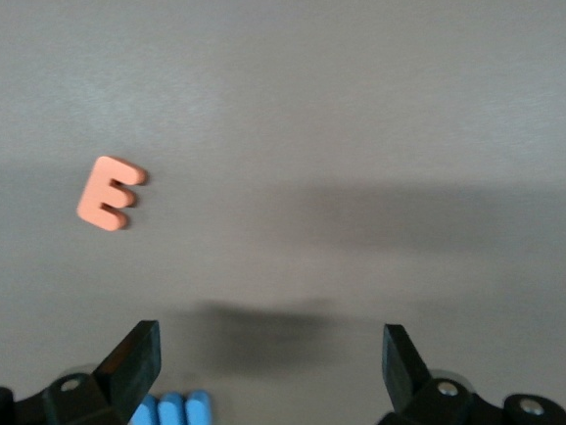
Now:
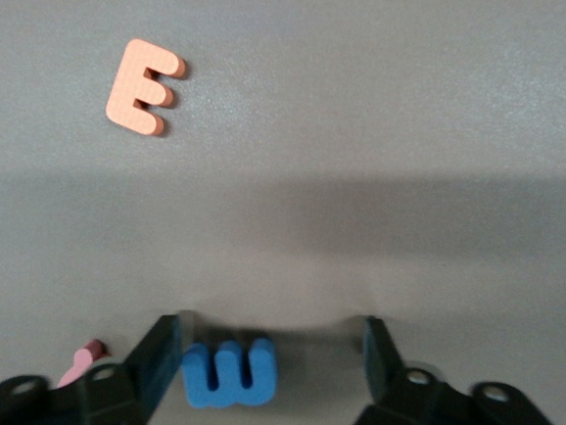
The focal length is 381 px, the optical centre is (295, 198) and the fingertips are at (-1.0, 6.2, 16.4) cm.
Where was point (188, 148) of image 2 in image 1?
[146, 238]
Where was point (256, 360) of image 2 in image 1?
[192, 410]
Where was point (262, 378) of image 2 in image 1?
[196, 424]
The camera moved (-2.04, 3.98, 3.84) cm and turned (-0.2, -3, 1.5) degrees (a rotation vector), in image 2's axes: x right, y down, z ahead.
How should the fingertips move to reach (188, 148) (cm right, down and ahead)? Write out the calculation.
Same point in image 1: (146, 238)
Lens distortion: small
Without the rotation = (146, 238) rotated by (0.2, 3, -1.5) degrees = (170, 239)
Disparity in y = 239 − 148 = 91 px
Pixels from centre = 239 − 198 = 41 px
Depth = (focal length × move down − pixels from centre × move ahead) / disparity = (381 × 3.98 − 41 × 3.84) / 91 = (1516.38 − 157.44) / 91 = 1358.94 / 91 = 14.9 cm
Right of the camera = (x − centre x) × depth / focal length = (188 − 295) × 14.9 / 381 = -4.2 cm
Down from the camera = (y − centre y) × depth / focal length = (148 − 198) × 14.9 / 381 = -2.0 cm
Offset = (right, down, depth) − fingertips = (-4.2, -2.0, 14.9) − (-1.0, 6.2, 16.4) = (-3.2, -8.2, -1.5) cm
Is that point where the fingertips would close? no
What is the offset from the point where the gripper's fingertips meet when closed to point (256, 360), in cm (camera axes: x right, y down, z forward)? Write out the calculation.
Same point in image 1: (192, 410)
Lens distortion: small
Without the rotation = (192, 410) rotated by (0.2, 3, -1.5) degrees = (219, 408)
Disparity in y = 408 − 360 = 48 px
Pixels from centre = 408 − 198 = 210 px
Depth = (focal length × move down − pixels from centre × move ahead) / disparity = (381 × 3.98 − 210 × 3.84) / 48 = (1516.38 − 806.4) / 48 = 709.98 / 48 = 14.8 cm
Right of the camera = (x − centre x) × depth / focal length = (256 − 295) × 14.8 / 381 = -1.5 cm
Down from the camera = (y − centre y) × depth / focal length = (360 − 198) × 14.8 / 381 = 6.3 cm
Offset = (right, down, depth) − fingertips = (-1.5, 6.3, 14.8) − (-1.0, 6.2, 16.4) = (-0.5, 0.1, -1.6) cm
Is that point where the fingertips would close? yes
